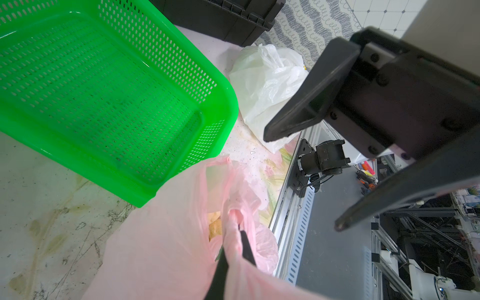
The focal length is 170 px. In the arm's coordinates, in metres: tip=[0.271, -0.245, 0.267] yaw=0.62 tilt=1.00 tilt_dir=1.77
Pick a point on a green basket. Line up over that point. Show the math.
Green basket: pixel (115, 98)
Spot straight below the gripper: (157, 229)
Error right in the image ~ -0.108 m
Error up in the image ~ 0.205 m
Image right, in the arm's axes = (cos(yaw), sin(yaw)) = (cos(0.62), sin(0.62)) = (0.814, 0.581)
Image up, in the arm's axes = (-sin(yaw), cos(yaw)) = (-0.581, 0.814)
Move = error right * image right + error up * image up = -0.108 * (0.814, 0.581) + 0.205 * (-0.581, 0.814) = (-0.207, 0.104) m
Goal = tip + move = (0.271, -0.245) + (-0.207, 0.104) = (0.064, -0.141) m
Distance to move = sqrt((-0.207)**2 + 0.104**2) = 0.232 m
Lined up to begin with (within 0.02 m)? 0.232 >= 0.02, so no
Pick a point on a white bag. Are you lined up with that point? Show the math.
White bag: pixel (269, 73)
Spot straight below the gripper: (157, 229)
Error right in the image ~ 0.165 m
Error up in the image ~ 0.306 m
Image right, in the arm's axes = (cos(yaw), sin(yaw)) = (cos(0.62), sin(0.62)) = (0.814, 0.581)
Image up, in the arm's axes = (-sin(yaw), cos(yaw)) = (-0.581, 0.814)
Move = error right * image right + error up * image up = 0.165 * (0.814, 0.581) + 0.306 * (-0.581, 0.814) = (-0.043, 0.345) m
Goal = tip + move = (0.271, -0.245) + (-0.043, 0.345) = (0.228, 0.100) m
Distance to move = sqrt((-0.043)**2 + 0.345**2) = 0.348 m
Lined up (within 0.02 m)? 0.348 >= 0.02, so no
